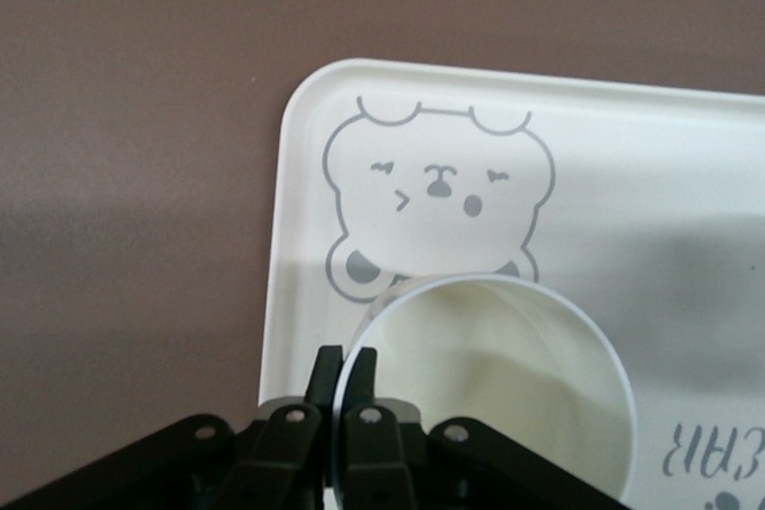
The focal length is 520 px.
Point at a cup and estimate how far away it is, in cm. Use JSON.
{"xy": [494, 349], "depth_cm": 19.3}
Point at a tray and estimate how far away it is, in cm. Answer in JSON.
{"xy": [642, 200], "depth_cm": 23.3}
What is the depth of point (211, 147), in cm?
22.9
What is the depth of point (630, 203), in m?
0.233
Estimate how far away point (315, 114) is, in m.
0.226
